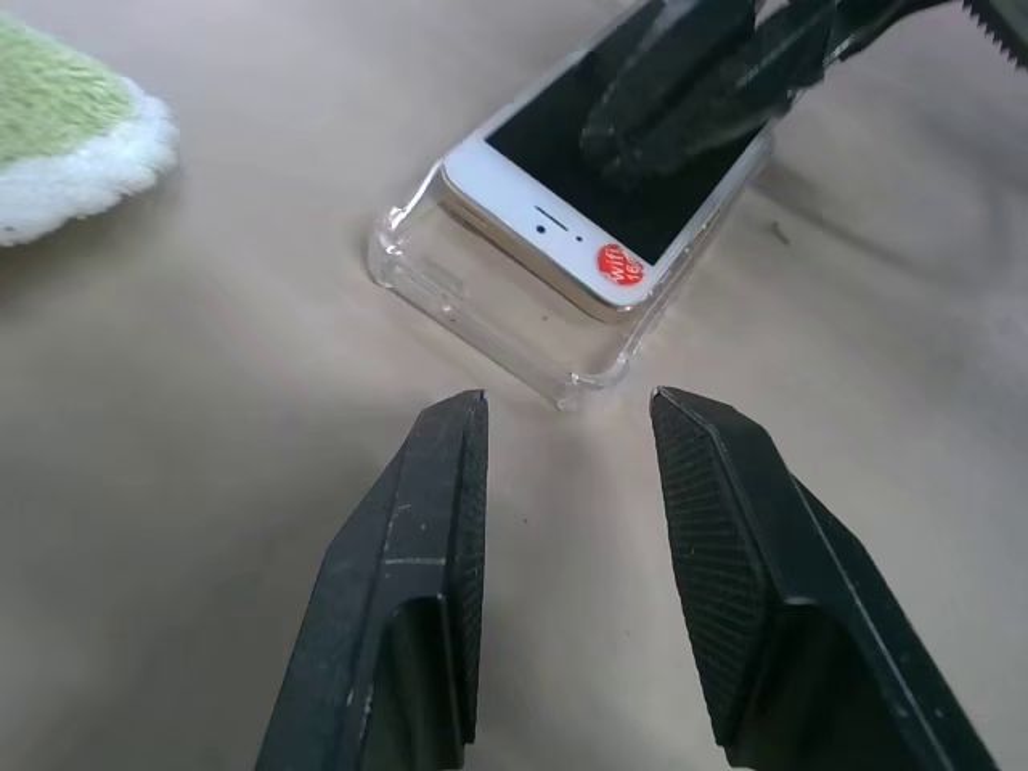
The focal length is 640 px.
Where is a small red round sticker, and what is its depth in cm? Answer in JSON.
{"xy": [619, 269], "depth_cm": 13.7}
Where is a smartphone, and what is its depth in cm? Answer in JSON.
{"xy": [604, 241], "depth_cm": 14.0}
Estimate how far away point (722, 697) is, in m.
0.071
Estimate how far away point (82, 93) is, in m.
0.106
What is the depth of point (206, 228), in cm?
12.4
